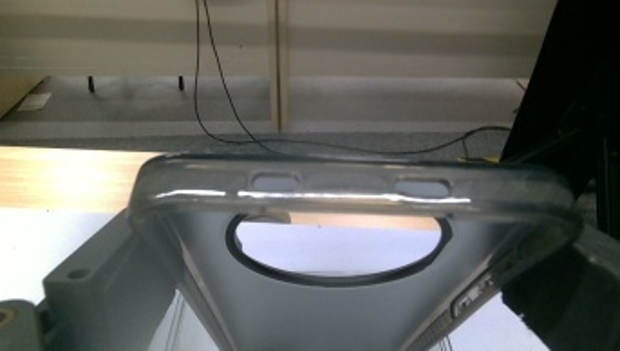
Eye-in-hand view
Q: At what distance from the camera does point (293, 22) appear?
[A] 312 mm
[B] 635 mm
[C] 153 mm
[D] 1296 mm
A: [D]
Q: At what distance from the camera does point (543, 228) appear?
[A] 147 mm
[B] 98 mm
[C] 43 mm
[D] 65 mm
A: [D]
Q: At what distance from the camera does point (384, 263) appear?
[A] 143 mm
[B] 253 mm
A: [B]
